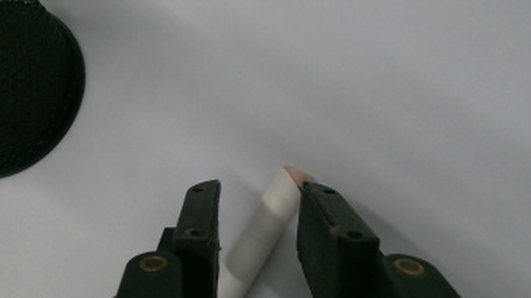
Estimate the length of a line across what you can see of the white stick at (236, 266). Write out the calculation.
Actual size ≈ 1.1 cm
Edges: (226, 260), (254, 276)
Size in the image = √((254 − 226)² + (276 − 260)²) = 32 px
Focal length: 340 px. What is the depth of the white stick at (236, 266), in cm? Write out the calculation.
Distance = focal length × actual size / size in the image = 340 × 1.1 / 32 = 11.7 cm
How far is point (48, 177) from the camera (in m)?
0.14
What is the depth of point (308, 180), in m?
0.13
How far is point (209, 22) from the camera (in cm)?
14.8
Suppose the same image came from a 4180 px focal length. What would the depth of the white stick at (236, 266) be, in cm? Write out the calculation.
Distance = focal length × actual size / size in the image = 4180 × 1.1 / 32 = 143.7 cm
